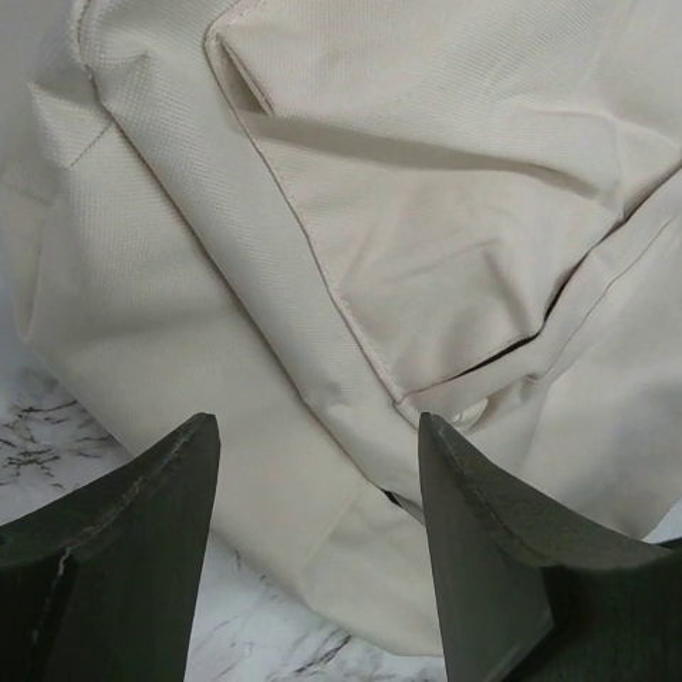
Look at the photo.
Suppose you drive the end effector forward by 4 cm. Would you still come up short of the bag at (364, 213)? (yes/no)
yes

L/R offset to the bag at (364, 213) from the tips, in cm?
1.3 cm to the right

